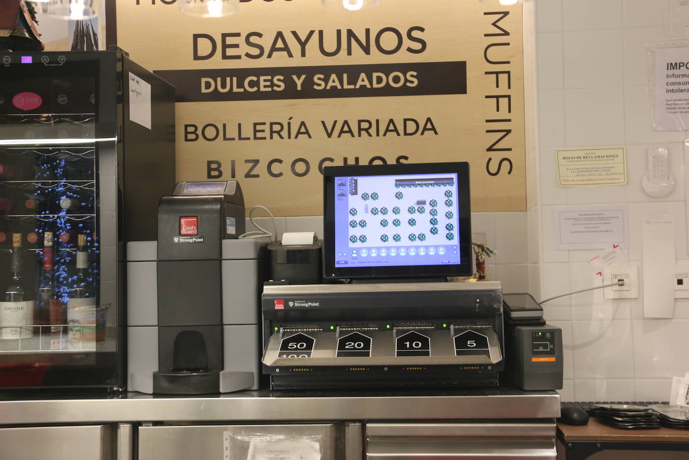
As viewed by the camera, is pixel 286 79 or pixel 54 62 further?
pixel 286 79

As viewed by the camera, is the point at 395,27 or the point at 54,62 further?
the point at 395,27

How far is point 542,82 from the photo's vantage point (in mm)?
2418

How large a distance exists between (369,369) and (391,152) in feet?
3.91

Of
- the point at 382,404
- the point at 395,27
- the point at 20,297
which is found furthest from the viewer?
the point at 395,27

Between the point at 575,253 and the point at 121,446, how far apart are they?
1908 millimetres

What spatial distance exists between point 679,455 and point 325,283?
4.35 ft

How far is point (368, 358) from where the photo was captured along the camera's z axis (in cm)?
190

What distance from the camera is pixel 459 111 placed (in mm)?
2732

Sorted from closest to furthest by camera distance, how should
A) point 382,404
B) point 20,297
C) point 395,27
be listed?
point 382,404
point 20,297
point 395,27

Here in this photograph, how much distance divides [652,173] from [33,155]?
254 cm

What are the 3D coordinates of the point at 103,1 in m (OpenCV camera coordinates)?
(-1.22, -1.15, 2.83)

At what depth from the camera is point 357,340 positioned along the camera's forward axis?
1979mm

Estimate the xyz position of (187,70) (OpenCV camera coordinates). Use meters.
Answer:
(-0.78, -0.80, 2.80)

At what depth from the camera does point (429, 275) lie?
204cm

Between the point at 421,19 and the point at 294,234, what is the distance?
53.3 inches

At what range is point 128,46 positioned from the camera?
2.82 metres

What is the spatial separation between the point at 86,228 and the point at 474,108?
1.84 meters

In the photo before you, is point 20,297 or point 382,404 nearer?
point 382,404

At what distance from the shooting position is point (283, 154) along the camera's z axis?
2.78 meters

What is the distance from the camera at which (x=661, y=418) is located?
201 centimetres

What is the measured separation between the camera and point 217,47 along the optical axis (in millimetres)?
2803

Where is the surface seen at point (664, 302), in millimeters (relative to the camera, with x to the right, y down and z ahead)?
(1307, 294, 2291)
